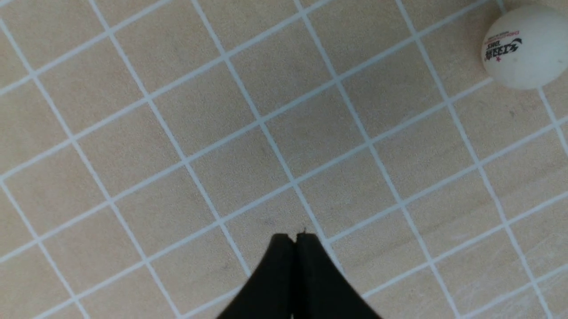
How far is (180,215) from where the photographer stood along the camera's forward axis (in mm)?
223

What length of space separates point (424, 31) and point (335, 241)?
12.4 centimetres

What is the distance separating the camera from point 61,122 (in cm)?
21.7

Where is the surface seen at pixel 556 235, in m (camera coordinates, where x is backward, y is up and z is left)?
(-0.229, -0.041, -0.154)

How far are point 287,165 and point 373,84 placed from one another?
64 millimetres

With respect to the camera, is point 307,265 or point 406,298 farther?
point 406,298

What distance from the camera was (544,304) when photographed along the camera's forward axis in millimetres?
234

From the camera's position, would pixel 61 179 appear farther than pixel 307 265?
Yes

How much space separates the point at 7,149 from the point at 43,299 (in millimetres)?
86

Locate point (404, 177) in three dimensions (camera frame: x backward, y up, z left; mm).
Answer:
(-223, -8, -66)

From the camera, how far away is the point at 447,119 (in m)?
0.220

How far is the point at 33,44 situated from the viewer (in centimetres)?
21.2

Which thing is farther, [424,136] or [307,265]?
[424,136]

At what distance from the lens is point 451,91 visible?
0.218 metres

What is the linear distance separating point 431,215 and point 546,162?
0.070 m

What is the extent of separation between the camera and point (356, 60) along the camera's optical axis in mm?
216

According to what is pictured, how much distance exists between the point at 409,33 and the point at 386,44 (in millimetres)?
14

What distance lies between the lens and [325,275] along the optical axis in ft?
0.295

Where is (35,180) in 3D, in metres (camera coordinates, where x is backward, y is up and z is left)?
(-0.220, -0.009, 0.137)

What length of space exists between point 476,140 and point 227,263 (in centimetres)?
15.4

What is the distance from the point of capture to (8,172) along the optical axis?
0.719 ft
